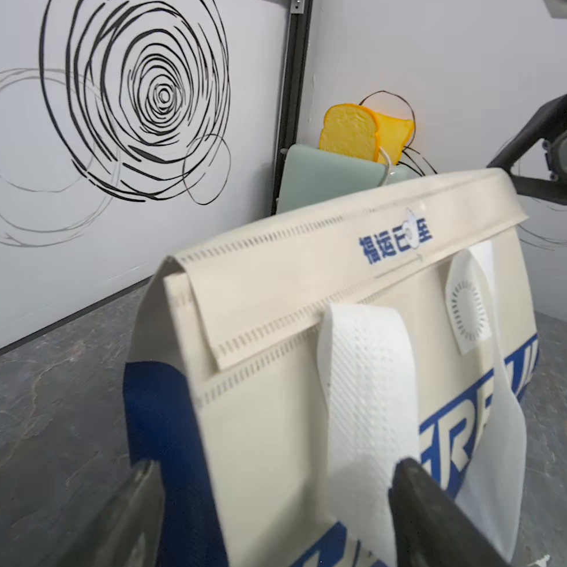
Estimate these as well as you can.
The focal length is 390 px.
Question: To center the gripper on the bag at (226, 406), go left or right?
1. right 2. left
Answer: 2.

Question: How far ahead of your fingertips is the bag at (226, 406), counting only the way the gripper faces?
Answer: 7 millimeters

